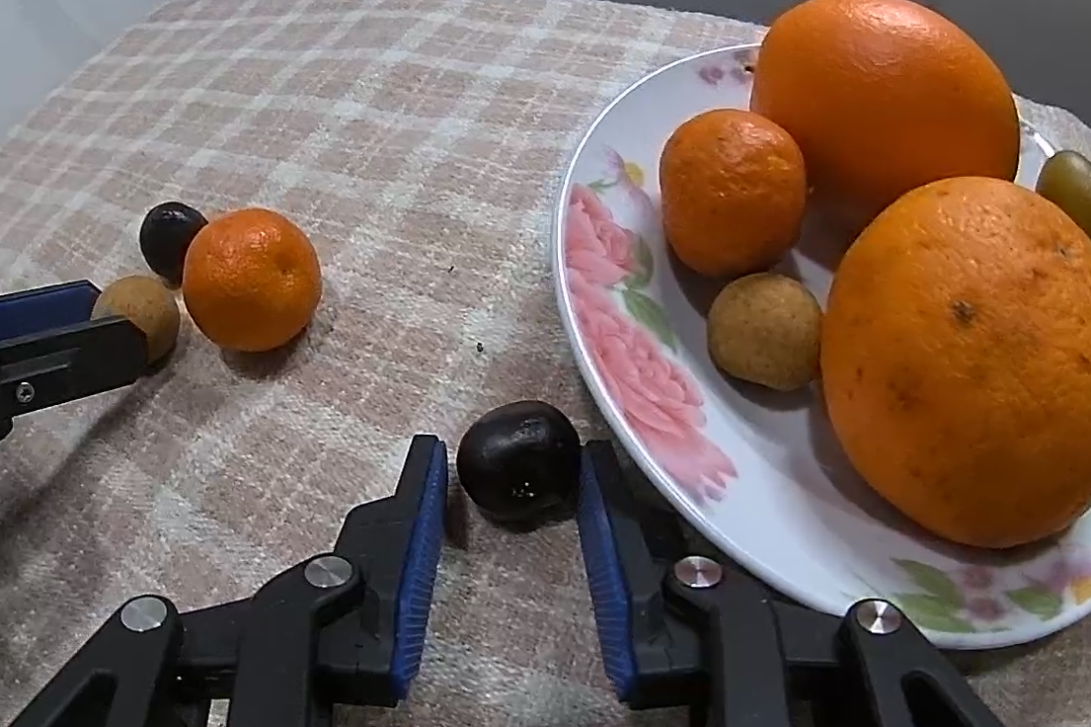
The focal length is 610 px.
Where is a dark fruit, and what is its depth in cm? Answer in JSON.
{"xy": [518, 461], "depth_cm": 11.2}
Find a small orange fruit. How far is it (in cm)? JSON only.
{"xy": [250, 279], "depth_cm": 13.7}
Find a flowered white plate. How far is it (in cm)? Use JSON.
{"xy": [754, 465], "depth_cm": 10.3}
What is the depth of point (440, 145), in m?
0.204
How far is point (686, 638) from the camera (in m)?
0.068
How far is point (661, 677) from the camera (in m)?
0.063
